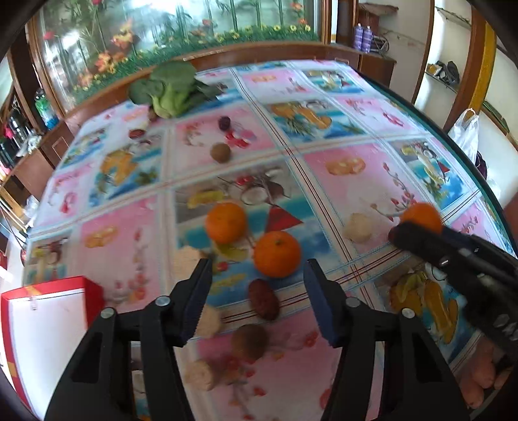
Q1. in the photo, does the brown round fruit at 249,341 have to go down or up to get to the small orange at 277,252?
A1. up

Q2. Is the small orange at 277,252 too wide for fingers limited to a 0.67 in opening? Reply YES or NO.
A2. YES

